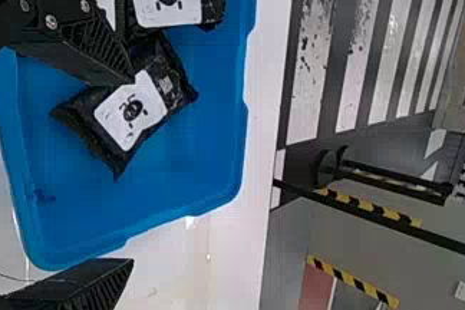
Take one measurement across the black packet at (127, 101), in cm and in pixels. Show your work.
Actual size ≈ 13.1 cm
Opposite edges: (86, 143), (175, 54)
Size in pixels = √((175 − 86)² + (143 − 54)²) = 126 px
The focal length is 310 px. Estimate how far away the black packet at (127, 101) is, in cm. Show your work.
Distance = focal length × actual size / size in pixels = 310 × 13.1 / 126 = 32.2 cm
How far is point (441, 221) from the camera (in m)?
2.194
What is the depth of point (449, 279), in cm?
205.6
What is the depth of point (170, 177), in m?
0.387
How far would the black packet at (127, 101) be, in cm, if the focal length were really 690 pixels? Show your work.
Distance = focal length × actual size / size in pixels = 690 × 13.1 / 126 = 71.7 cm
